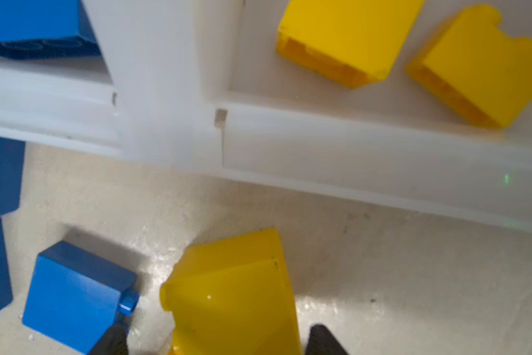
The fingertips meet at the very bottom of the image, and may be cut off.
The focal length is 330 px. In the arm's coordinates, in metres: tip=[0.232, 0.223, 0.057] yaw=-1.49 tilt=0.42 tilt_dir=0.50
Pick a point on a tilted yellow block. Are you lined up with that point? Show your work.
Tilted yellow block: pixel (232, 304)
Where the gripper would land: (223, 316)
Error right in the picture ≈ 0.002 m
Error up in the picture ≈ 0.005 m
Picture right, in the arm's axes = (cos(yaw), sin(yaw)) = (cos(-1.49), sin(-1.49)) = (0.081, -0.997)
Picture up, in the arm's axes = (-sin(yaw), cos(yaw)) = (0.997, 0.081)
Move = error right × picture right + error up × picture up = 0.002 × (0.081, -0.997) + 0.005 × (0.997, 0.081) = (0.005, -0.002) m
Target = tip + move = (0.232, 0.223) + (0.005, -0.002) = (0.237, 0.221) m
Length of the move = √(0.005² + (-0.002)²) = 0.005 m
Lined up (within 0.02 m)? 0.005 < 0.02, so yes
